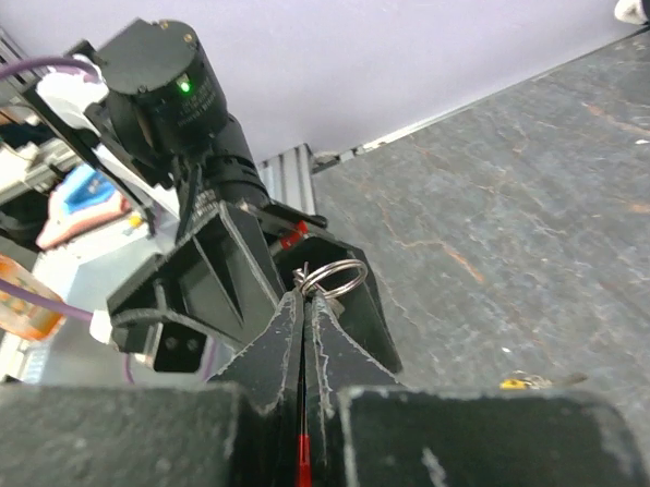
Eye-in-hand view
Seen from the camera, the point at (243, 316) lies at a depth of 8.4 in.
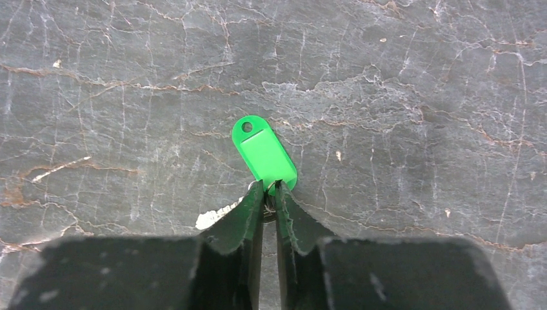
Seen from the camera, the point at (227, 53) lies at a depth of 6.4 in.
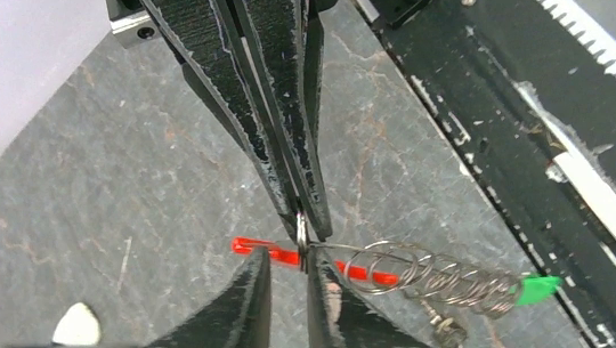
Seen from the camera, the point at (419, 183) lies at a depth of 16.1 in.
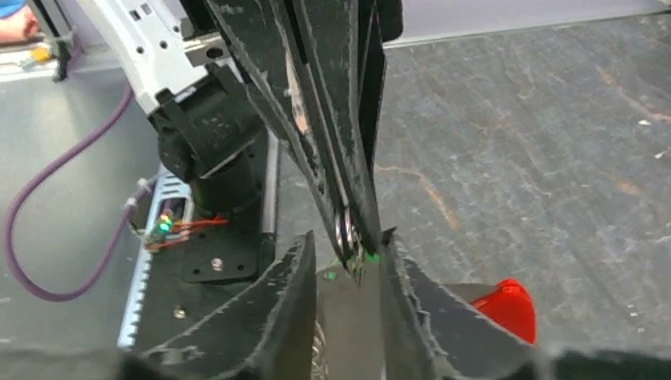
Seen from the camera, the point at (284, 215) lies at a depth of 22.3 in.
